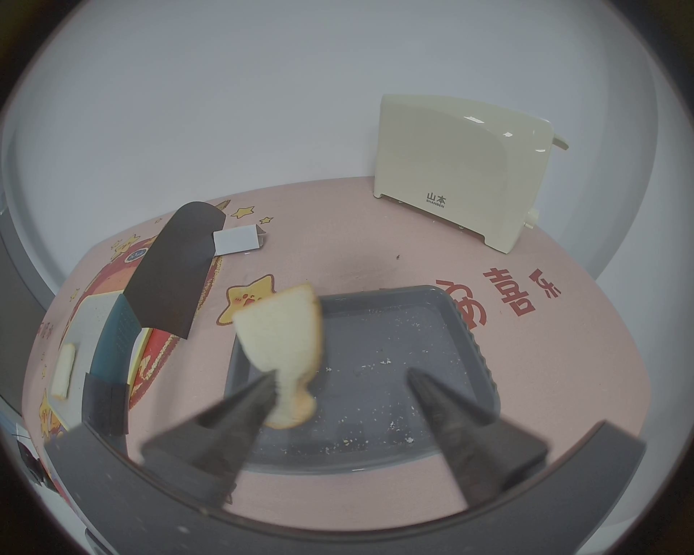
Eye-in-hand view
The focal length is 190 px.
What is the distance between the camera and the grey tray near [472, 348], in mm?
around 108mm
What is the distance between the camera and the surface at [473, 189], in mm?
around 182mm
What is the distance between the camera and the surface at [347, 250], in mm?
around 198mm
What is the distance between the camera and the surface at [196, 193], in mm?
around 329mm
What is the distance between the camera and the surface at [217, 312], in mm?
around 143mm
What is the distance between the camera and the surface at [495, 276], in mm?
around 169mm
